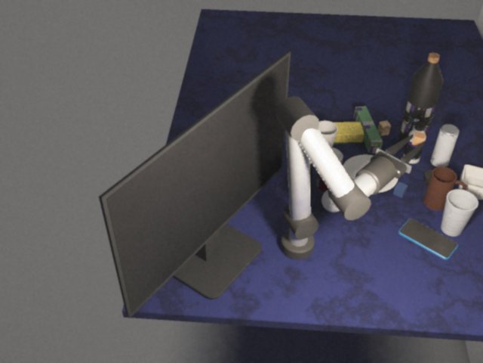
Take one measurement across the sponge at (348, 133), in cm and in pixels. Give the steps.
Actual size ≈ 8.6 cm
Edges: (336, 133), (364, 133)
Size in pixels = 364 - 336 = 28 px
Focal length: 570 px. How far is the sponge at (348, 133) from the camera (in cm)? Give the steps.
Depth = focal length · actual size / size in pixels = 570 · 8.6 / 28 = 175.1 cm
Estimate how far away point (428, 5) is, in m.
4.55
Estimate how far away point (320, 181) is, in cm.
166.3
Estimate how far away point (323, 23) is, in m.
2.41
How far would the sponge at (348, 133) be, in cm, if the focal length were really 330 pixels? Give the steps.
Depth = focal length · actual size / size in pixels = 330 · 8.6 / 28 = 101.4 cm
